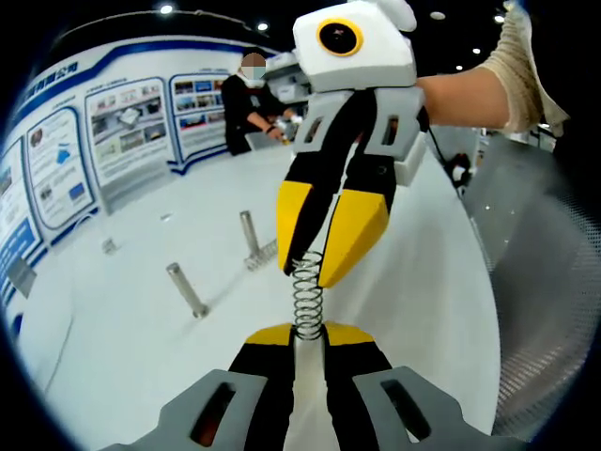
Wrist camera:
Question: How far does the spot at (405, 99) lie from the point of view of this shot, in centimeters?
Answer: Somewhere near 9.0 cm.

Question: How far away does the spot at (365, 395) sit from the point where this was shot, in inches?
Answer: About 1.7 in from the camera.

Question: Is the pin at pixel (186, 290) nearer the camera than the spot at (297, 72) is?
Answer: yes

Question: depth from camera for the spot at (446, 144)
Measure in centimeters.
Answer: Its depth is about 102.3 cm.

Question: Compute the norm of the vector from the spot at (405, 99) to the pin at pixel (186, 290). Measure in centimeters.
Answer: Approximately 21.1 cm.

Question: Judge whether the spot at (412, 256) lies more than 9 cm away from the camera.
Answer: yes

